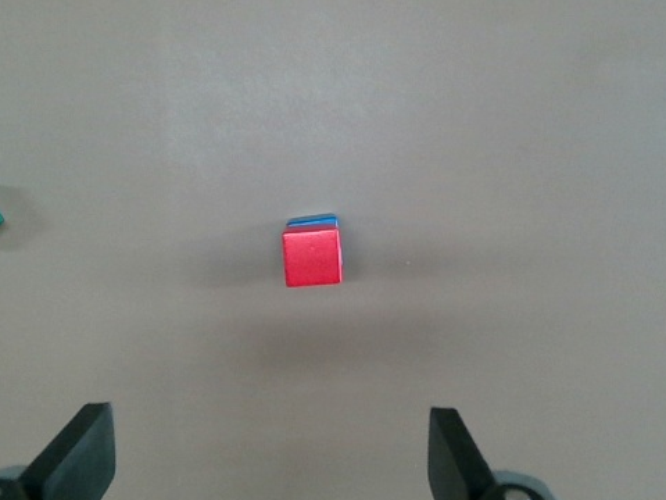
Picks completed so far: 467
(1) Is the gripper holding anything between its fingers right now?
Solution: No, there is nothing held between the gripper's fingers.
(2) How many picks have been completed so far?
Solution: 467 picks
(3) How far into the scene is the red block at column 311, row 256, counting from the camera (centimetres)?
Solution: Roughly 46.7 cm
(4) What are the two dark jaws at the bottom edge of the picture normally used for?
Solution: They are normally used for gripping and picking up objects.
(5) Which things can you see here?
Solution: I can see a red block, a blue block, two dark gripper fingers, a sliver of something teal at the left edge, and a plain greyish surface.
